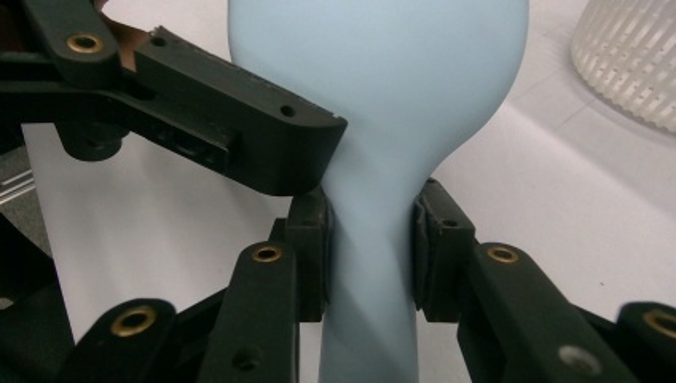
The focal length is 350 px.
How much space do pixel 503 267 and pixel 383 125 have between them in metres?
0.036

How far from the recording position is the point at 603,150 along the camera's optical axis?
19.4 cm

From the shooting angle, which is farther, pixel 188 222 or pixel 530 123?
pixel 530 123

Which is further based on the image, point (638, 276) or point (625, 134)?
point (625, 134)

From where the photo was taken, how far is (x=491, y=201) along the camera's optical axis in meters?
0.182

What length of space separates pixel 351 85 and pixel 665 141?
225 millimetres

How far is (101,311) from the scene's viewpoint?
0.536ft

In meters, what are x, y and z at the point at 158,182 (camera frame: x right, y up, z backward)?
(-0.105, 0.005, -0.203)

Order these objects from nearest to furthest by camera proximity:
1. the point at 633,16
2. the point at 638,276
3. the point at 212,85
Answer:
the point at 212,85
the point at 638,276
the point at 633,16

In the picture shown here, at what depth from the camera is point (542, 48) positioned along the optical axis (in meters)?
0.245

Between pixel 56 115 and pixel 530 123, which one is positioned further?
pixel 530 123

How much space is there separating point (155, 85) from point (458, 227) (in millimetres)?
67

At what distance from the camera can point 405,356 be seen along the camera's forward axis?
8.4 cm

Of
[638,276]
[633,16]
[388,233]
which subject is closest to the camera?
[388,233]

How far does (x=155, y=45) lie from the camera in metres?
0.065

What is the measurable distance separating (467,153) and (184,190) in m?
0.164

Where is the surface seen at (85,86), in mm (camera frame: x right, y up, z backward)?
(-47, 19, -64)

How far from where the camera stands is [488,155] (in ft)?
0.649

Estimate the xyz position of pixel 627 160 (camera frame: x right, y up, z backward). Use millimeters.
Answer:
(160, 17, -190)

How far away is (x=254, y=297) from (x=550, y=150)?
199 millimetres

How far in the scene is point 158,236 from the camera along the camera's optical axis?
18.3 centimetres

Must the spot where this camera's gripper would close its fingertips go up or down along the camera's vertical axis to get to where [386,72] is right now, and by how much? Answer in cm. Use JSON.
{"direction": "up", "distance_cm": 2.9}

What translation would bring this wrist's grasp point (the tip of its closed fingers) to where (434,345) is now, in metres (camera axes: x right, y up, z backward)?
(0.032, -0.059, -0.035)

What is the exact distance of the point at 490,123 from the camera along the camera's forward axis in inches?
8.29

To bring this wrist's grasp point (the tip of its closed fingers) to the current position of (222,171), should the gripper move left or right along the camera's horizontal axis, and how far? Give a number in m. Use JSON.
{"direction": "left", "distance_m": 0.033}

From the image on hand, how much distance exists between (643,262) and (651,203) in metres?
0.036

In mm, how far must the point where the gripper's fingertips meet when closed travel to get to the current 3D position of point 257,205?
94
